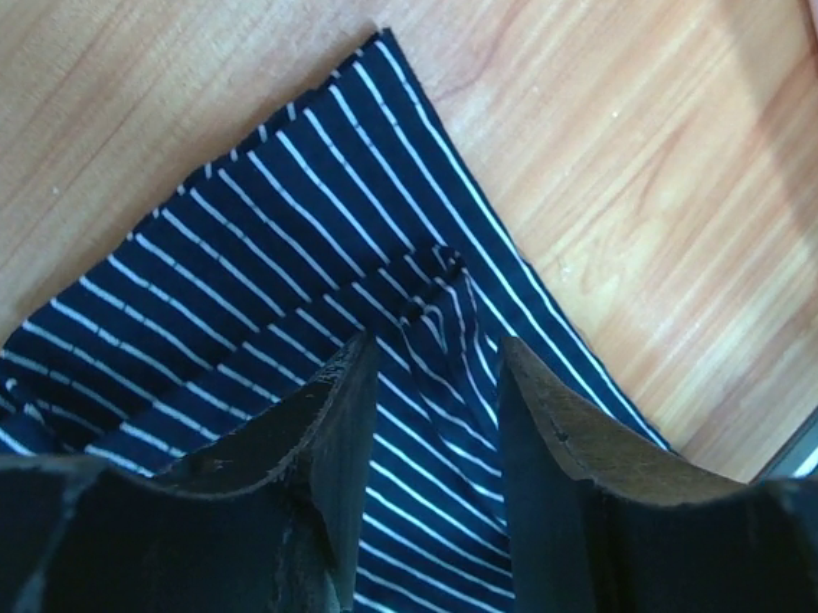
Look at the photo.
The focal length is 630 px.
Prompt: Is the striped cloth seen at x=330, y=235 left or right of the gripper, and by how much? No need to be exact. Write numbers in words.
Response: Two centimetres left.

